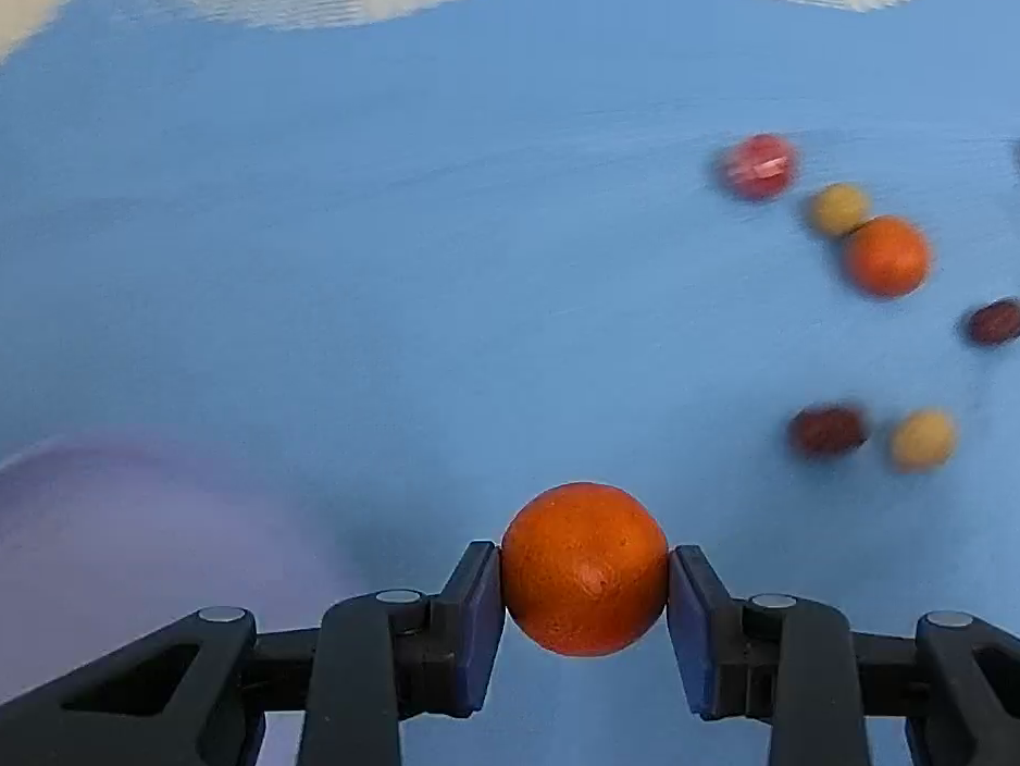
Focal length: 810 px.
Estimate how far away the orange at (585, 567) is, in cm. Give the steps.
Physical size ~ 3.3 cm
Opposite edges: (585, 483), (585, 656)
Size in pixels = 656 - 483 = 173 px
Depth = focal length * physical size / size in pixels = 810 * 3.3 / 173 = 15.5 cm
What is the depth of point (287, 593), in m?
0.254
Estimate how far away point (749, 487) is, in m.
0.309
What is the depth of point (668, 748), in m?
0.256
